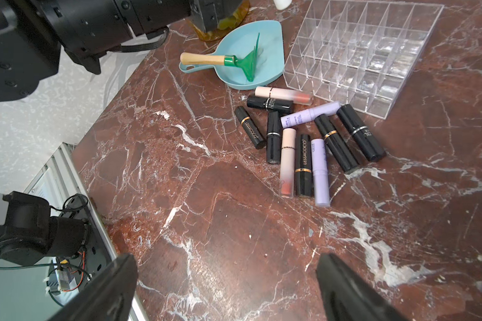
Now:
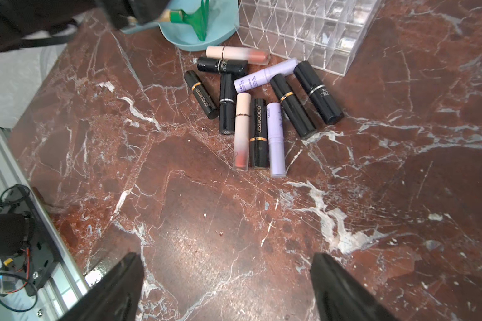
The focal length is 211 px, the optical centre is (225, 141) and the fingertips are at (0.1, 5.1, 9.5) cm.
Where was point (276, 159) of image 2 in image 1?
[320, 189]
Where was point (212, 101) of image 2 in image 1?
[260, 134]
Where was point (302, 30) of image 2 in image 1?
[343, 78]
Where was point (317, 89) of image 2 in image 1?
[360, 130]
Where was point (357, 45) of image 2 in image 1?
[398, 93]
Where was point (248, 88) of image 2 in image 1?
[293, 125]
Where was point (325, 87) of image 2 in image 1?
[367, 128]
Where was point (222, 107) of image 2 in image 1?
[270, 139]
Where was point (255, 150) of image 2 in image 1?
[301, 180]
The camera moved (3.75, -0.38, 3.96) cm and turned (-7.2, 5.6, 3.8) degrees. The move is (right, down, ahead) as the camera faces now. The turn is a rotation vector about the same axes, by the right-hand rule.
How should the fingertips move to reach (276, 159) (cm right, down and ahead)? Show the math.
In image 1: (320, 189)
Lens distortion: small
With the camera's turn undone = (320, 189) rotated by (7.2, -5.6, -3.8) degrees = (297, 155)
Disparity in x = 297 - 276 = 21 px
Pixels from centre = 297 - 225 = 72 px
Depth = (focal length · move right - pixels from centre · move ahead) / disparity = (211 · 3.75 - 72 · 3.96) / 21 = (791.25 - 285.12) / 21 = 506.13 / 21 = 24.1 cm
Right of the camera ≈ 5.8 cm
Down from the camera ≈ 1.9 cm
From the fingertips = (right, down, depth) - fingertips = (5.8, 1.9, 24.1) - (0.1, 5.1, 9.5) = (5.7, -3.2, 14.6) cm
If I closed now, would that point be between the fingertips? no
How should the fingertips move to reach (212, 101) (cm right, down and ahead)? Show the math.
In image 1: (260, 134)
Lens distortion: small
With the camera's turn undone = (260, 134) rotated by (7.2, -5.6, -3.8) degrees = (238, 106)
Disparity in x = 238 - 212 = 26 px
Pixels from centre = 238 - 225 = 13 px
Depth = (focal length · move right - pixels from centre · move ahead) / disparity = (211 · 3.75 - 13 · 3.96) / 26 = (791.25 - 51.48) / 26 = 739.77 / 26 = 28.5 cm
Right of the camera ≈ -1.8 cm
Down from the camera ≈ -5.0 cm
From the fingertips = (right, down, depth) - fingertips = (-1.8, -5.0, 28.5) - (0.1, 5.1, 9.5) = (-1.9, -10.1, 19.0) cm
If I closed now, would that point be between the fingertips? no
